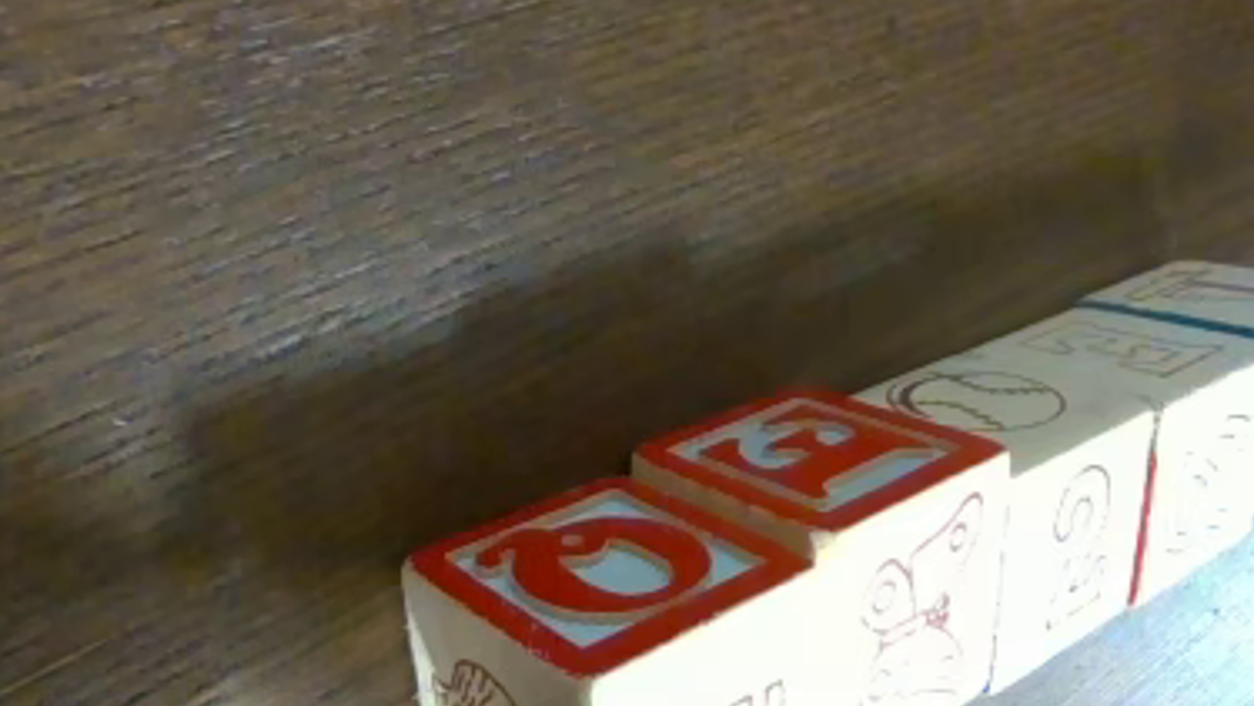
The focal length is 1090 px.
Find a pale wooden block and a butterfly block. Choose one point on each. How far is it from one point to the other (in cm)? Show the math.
Pale wooden block: at (1078, 436), depth ≈ 12.6 cm
Butterfly block: at (867, 486), depth ≈ 10.8 cm
Difference across the image ≈ 3.1 cm
Depth difference = 12.6 − 10.8 = 1.8 cm
Straight-line distance = √(difference across the image² + depth difference²) = √(3.1² + 1.8²) = 3.6 cm
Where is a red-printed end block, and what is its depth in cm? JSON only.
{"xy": [616, 567], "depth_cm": 10.2}
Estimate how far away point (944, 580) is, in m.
0.11
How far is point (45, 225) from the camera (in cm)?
8.4
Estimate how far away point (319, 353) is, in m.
0.10
